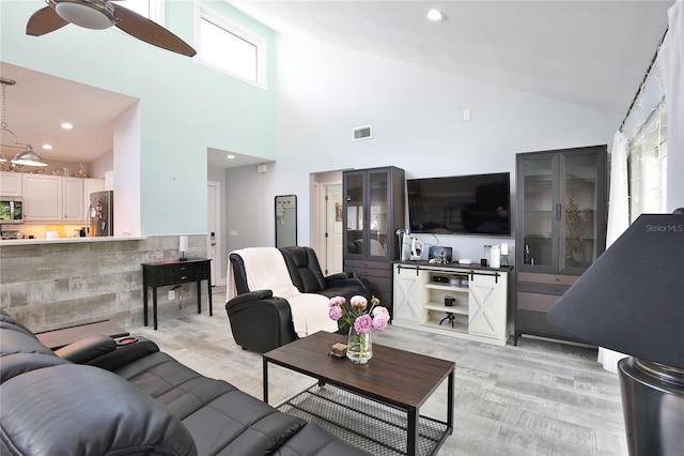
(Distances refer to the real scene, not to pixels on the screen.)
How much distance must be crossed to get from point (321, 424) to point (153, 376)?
1.09 meters

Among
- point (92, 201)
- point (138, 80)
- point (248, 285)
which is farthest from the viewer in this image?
point (92, 201)

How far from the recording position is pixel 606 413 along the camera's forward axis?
2.36 metres

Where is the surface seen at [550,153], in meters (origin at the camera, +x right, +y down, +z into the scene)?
(2.17, -0.77, 3.55)

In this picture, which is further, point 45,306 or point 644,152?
point 45,306

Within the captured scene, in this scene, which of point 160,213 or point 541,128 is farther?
point 160,213

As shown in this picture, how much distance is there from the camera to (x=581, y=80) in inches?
107

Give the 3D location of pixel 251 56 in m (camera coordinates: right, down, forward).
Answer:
(-1.60, -3.04, 6.05)

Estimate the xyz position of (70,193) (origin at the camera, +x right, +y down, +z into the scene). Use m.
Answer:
(-5.13, -0.66, 6.45)

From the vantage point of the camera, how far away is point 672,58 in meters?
1.32

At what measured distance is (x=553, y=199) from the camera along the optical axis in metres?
3.58

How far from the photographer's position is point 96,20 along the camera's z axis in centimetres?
201

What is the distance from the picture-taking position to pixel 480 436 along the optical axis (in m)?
2.12

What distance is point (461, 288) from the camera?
4.05m

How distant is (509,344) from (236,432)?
3.31 metres

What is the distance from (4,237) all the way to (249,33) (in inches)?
211

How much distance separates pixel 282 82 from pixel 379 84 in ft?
6.81

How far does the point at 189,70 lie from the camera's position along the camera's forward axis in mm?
4961

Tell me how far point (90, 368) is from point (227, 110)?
5294 millimetres

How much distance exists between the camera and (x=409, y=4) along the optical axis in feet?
7.38

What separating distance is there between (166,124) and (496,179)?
4.36 meters

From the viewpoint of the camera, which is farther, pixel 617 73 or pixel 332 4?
pixel 332 4

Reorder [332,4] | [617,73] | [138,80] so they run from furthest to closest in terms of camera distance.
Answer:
[138,80]
[332,4]
[617,73]
